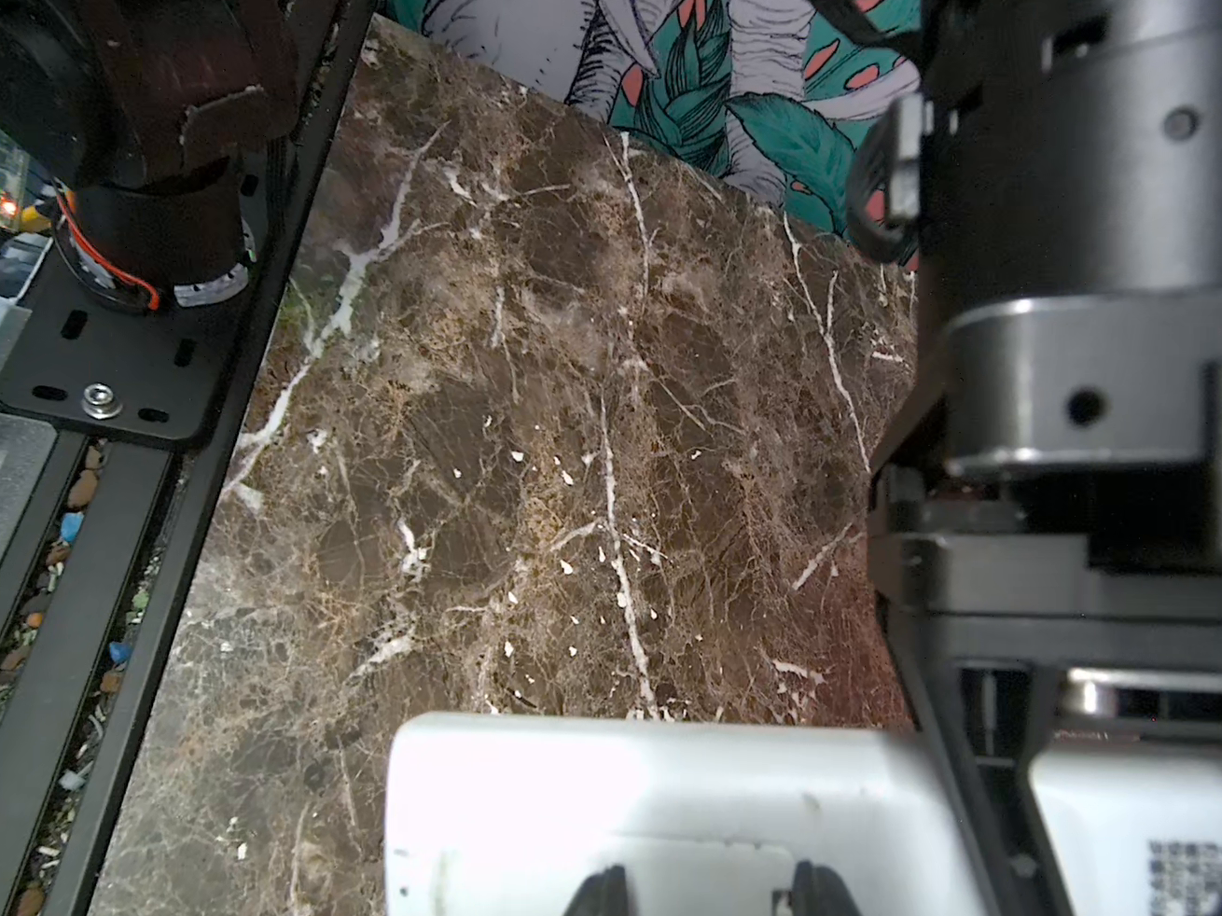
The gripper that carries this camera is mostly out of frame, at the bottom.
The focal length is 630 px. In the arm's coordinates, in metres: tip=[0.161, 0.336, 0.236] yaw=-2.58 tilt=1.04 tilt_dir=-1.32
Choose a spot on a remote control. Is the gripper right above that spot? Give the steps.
Remote control: pixel (540, 800)
Where the gripper would land: (688, 906)
Gap right in the picture: about -0.021 m
Gap up in the picture: about 0.015 m
Picture right, in the arm's axes = (cos(yaw), sin(yaw)) = (cos(-2.58), sin(-2.58)) = (-0.846, -0.533)
Picture up, in the arm's axes = (-sin(yaw), cos(yaw)) = (0.533, -0.846)
Move = gap right * picture right + gap up * picture up = -0.021 * (-0.846, -0.533) + 0.015 * (0.533, -0.846) = (0.026, -0.001) m
Target = tip + move = (0.161, 0.336) + (0.026, -0.001) = (0.187, 0.335) m
Length of the move = sqrt(0.026^2 + (-0.001)^2) = 0.026 m
Lined up (within 0.02 m)? 0.026 >= 0.02, so no
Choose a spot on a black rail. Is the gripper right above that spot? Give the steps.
Black rail: pixel (104, 509)
Where the gripper would land: (688, 906)
Gap right in the picture: about -0.170 m
Gap up in the picture: about 0.143 m
Picture right, in the arm's axes = (cos(yaw), sin(yaw)) = (cos(-2.58), sin(-2.58)) = (-0.846, -0.533)
Picture up, in the arm's axes = (-sin(yaw), cos(yaw)) = (0.533, -0.846)
Move = gap right * picture right + gap up * picture up = -0.170 * (-0.846, -0.533) + 0.143 * (0.533, -0.846) = (0.220, -0.030) m
Target = tip + move = (0.161, 0.336) + (0.220, -0.030) = (0.381, 0.306) m
Length of the move = sqrt(0.220^2 + (-0.030)^2) = 0.222 m
Lined up (within 0.02 m)? 0.222 >= 0.02, so no
